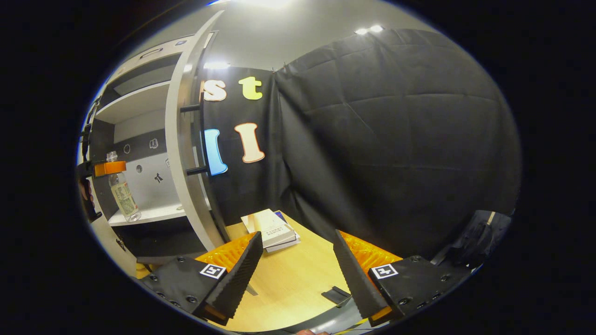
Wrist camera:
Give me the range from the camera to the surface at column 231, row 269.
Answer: approximately 70mm
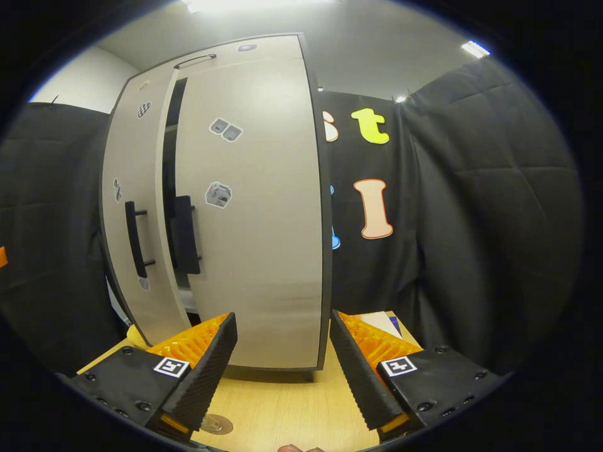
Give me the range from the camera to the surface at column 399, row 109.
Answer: approximately 901mm
